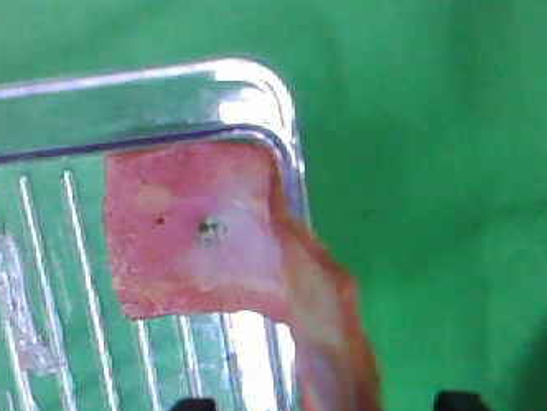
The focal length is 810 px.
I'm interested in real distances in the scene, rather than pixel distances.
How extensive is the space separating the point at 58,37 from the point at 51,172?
0.032 metres

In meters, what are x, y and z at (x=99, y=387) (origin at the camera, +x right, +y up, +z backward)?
(-0.045, -0.047, -0.211)

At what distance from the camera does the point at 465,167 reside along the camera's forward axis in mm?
189

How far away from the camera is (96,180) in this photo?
20.0 centimetres

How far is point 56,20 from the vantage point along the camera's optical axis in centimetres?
19.4

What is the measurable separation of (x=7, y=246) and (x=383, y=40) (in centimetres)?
10.5

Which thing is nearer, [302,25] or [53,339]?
[302,25]

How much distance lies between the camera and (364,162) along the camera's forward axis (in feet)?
0.629

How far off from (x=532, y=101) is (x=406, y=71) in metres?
0.030

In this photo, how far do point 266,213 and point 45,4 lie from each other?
0.229 feet

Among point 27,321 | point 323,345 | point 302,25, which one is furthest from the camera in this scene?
point 27,321

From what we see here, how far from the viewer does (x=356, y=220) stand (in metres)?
0.195

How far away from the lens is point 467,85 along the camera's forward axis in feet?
0.609

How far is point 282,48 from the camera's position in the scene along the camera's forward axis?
0.189 metres

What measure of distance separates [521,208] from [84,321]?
0.366 ft

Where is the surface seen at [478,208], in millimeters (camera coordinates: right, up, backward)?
(49, -1, -190)

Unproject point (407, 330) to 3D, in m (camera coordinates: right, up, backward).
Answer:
(0.033, -0.031, -0.198)

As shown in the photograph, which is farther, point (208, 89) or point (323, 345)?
point (208, 89)

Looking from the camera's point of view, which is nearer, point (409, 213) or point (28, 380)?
point (409, 213)

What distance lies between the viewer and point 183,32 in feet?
0.627

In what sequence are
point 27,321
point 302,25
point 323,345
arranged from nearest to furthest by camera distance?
point 323,345 < point 302,25 < point 27,321

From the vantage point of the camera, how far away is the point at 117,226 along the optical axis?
0.199 meters

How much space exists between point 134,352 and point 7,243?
41 millimetres
